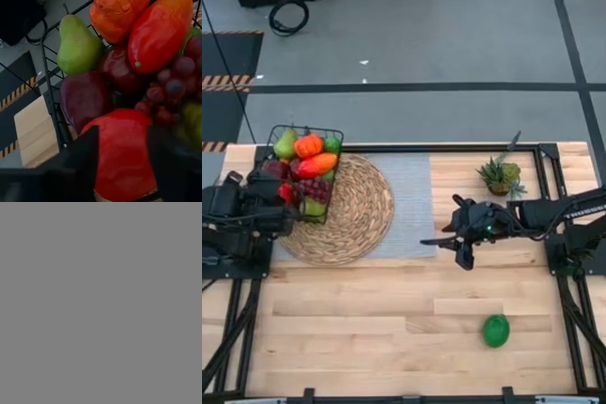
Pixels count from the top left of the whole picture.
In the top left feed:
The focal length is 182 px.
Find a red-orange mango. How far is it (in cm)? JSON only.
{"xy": [158, 30], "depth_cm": 17.4}
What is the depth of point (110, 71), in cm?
21.7
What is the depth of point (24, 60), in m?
1.994
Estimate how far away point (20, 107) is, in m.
1.723
